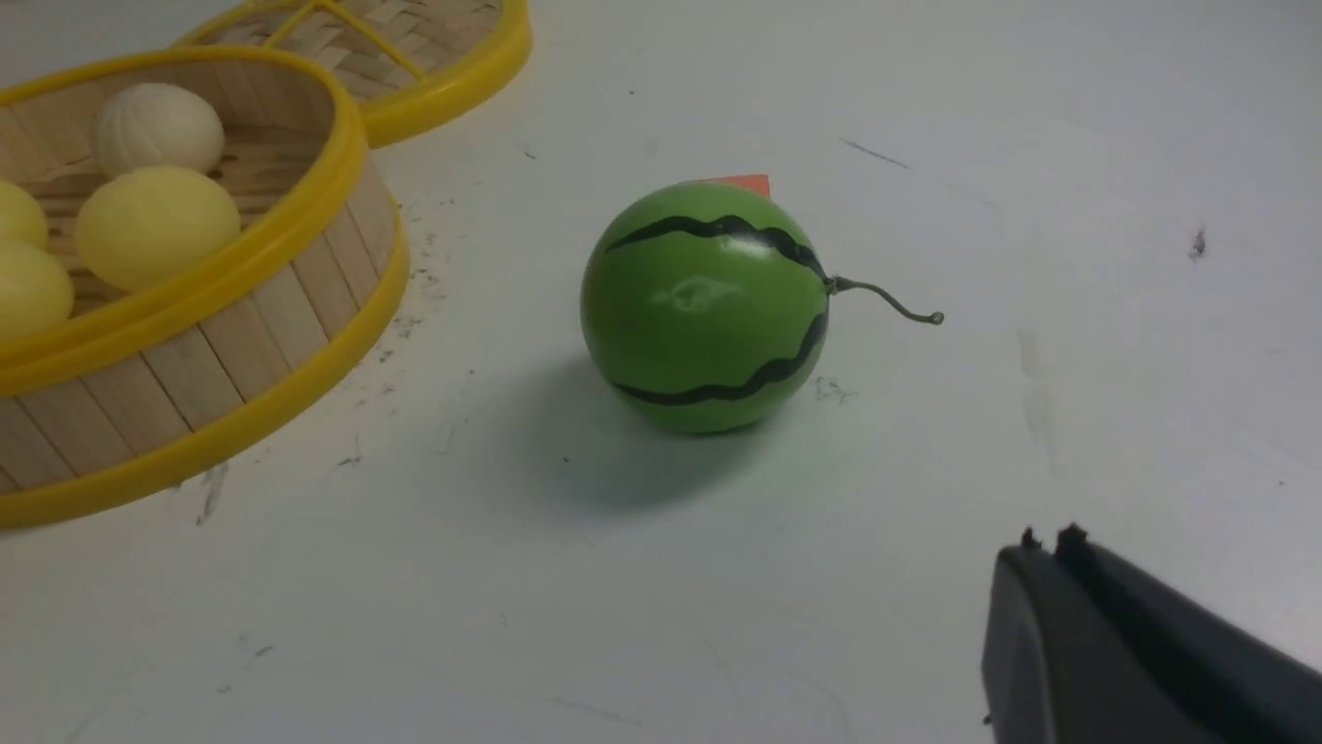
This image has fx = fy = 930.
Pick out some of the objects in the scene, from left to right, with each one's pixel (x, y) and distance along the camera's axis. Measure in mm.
- round bamboo steamer basket: [125, 399], 289 mm
- white ball: [146, 124], 387 mm
- green toy watermelon: [704, 305], 253 mm

